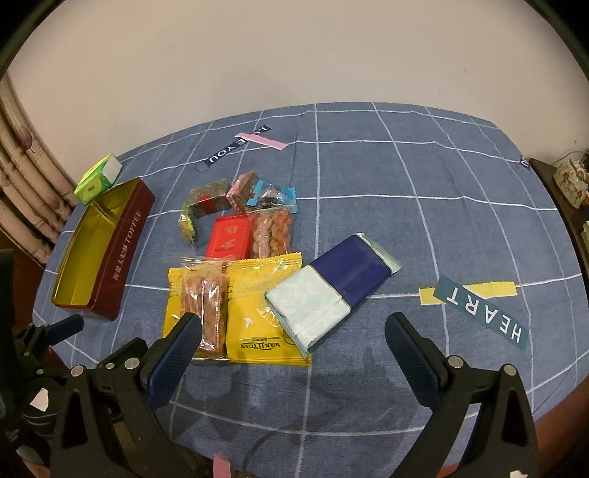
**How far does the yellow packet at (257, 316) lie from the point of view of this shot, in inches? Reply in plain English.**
Looking through the camera, the yellow packet at (257, 316) is about 7.3 inches away.

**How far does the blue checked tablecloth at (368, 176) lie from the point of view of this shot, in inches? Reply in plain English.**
Looking through the camera, the blue checked tablecloth at (368, 176) is about 11.2 inches away.

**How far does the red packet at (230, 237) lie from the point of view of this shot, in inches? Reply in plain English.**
Looking through the camera, the red packet at (230, 237) is about 9.9 inches away.

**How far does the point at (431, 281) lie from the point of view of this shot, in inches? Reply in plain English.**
Looking through the camera, the point at (431, 281) is about 7.7 inches away.

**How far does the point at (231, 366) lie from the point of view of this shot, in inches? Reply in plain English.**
Looking through the camera, the point at (231, 366) is about 7.4 inches away.

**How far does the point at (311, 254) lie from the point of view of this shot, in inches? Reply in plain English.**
Looking through the camera, the point at (311, 254) is about 9.3 inches away.

